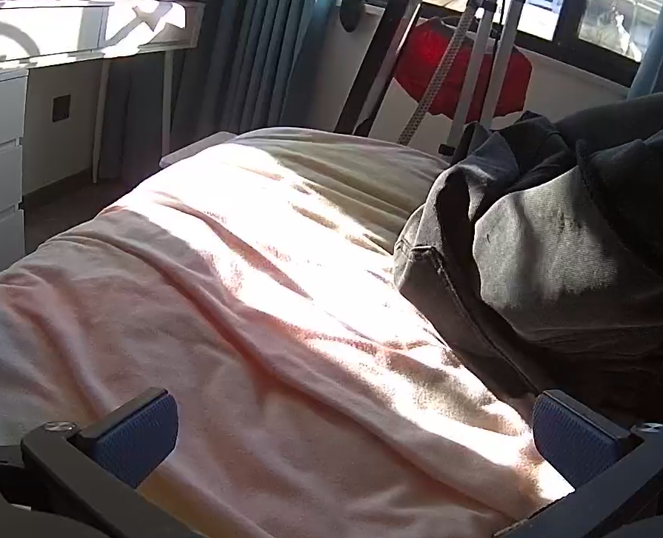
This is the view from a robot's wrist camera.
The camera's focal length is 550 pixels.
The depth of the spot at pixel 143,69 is 183 cm.
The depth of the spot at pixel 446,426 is 33 cm.
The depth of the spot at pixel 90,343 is 30 cm.
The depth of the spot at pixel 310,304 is 41 cm.
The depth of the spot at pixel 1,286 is 34 cm.
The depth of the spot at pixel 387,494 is 27 cm.
